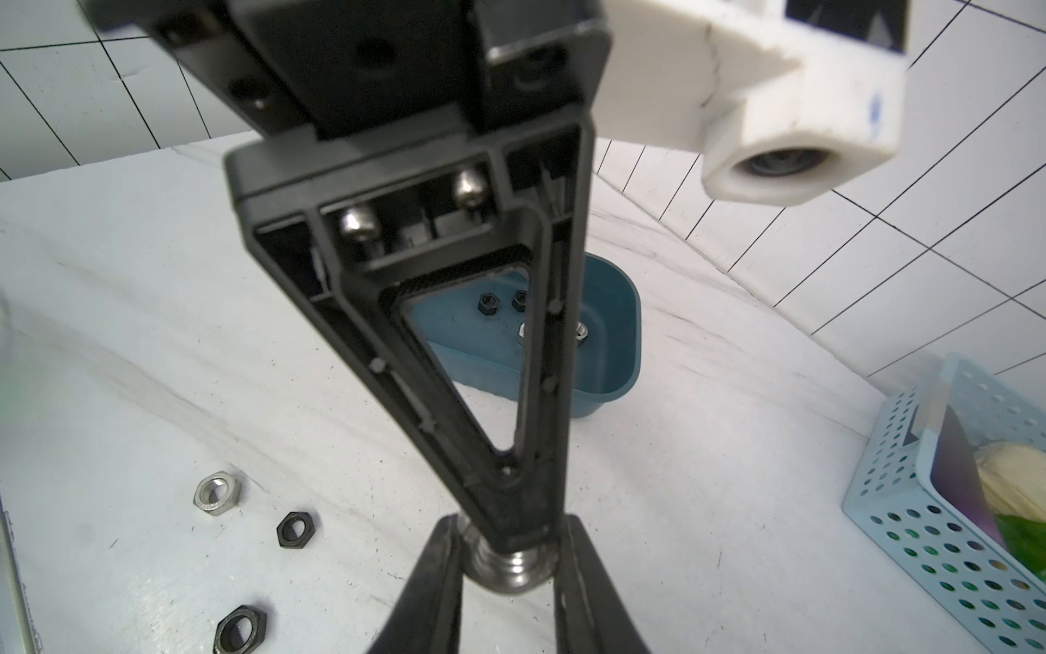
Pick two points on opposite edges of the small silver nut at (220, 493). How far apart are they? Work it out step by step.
True size ≈ 3.0 cm
Edge pixels: (199, 483), (237, 502)
Apparent size = √((237 − 199)² + (502 − 483)²) = 42 px
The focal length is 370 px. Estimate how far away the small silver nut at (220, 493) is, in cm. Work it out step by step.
Depth = focal length × true size ÷ apparent size = 370 × 3.0 ÷ 42 = 26.4 cm
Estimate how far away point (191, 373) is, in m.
0.310
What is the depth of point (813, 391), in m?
0.439
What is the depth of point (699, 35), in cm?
6.2
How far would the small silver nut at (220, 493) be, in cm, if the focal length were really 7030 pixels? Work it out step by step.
Depth = focal length × true size ÷ apparent size = 7030 × 3.0 ÷ 42 = 502.1 cm
